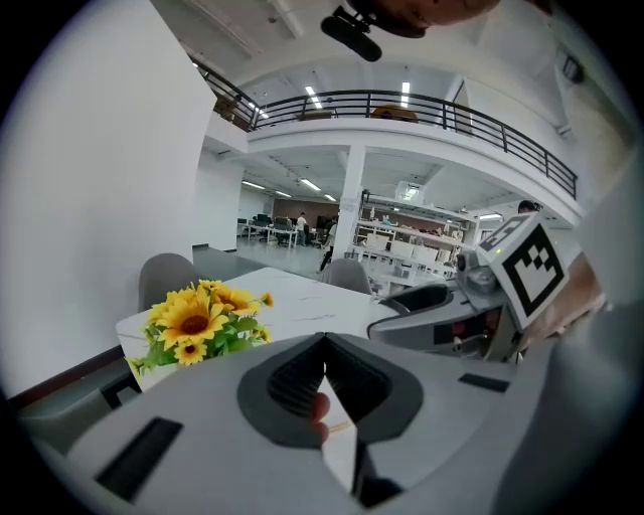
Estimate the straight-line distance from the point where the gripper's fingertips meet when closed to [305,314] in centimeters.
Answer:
37.1

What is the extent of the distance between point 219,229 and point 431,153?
507.1 centimetres

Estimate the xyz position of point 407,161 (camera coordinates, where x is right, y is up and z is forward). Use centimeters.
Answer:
(163.1, 185.9, 245.4)

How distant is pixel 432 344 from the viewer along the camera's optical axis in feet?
0.35

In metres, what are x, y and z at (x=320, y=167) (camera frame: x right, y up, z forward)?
(-0.068, 2.423, 3.767)

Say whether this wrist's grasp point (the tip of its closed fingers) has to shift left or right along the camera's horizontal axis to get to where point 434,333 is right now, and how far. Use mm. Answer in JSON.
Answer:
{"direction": "right", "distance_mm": 90}

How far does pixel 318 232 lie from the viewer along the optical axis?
524.3 cm

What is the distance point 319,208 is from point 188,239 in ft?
14.88

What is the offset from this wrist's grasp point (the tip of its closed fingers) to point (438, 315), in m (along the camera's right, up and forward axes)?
(0.096, 0.000, 0.004)

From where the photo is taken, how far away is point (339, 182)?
462.2 cm

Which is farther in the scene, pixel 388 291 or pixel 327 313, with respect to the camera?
pixel 388 291

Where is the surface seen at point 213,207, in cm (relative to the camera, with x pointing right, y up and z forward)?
(-297.1, 134.2, 352.2)

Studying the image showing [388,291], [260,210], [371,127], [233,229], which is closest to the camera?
[371,127]

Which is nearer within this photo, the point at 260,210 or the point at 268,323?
the point at 268,323

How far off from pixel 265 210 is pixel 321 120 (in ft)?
14.10

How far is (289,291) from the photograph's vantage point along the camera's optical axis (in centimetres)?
58.3

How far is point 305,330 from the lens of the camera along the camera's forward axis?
38.1 centimetres

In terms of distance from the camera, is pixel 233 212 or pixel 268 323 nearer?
pixel 268 323

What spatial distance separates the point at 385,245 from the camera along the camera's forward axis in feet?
7.73

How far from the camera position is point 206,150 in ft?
9.26

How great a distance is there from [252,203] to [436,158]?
5652 millimetres

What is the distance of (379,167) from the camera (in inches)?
121.18

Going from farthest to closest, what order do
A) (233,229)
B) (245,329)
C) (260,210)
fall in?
(260,210)
(233,229)
(245,329)

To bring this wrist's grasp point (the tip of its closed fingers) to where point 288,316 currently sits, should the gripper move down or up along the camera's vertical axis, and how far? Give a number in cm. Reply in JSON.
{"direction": "down", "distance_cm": 12.3}

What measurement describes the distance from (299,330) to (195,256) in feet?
11.59

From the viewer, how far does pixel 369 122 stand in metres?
1.80

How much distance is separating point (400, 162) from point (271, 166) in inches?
123.72
